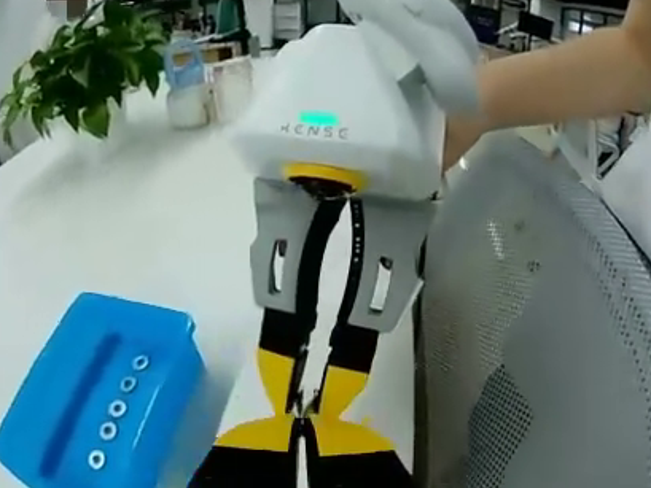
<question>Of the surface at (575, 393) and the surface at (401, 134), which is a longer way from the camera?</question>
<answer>The surface at (575, 393) is further away.</answer>
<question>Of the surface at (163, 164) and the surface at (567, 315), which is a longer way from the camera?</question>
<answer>The surface at (163, 164) is further away.</answer>
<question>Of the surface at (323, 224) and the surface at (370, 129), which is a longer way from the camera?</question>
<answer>The surface at (323, 224) is further away.</answer>
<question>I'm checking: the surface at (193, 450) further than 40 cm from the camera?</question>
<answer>No</answer>
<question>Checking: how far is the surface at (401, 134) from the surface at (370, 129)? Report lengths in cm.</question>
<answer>0.9 cm</answer>
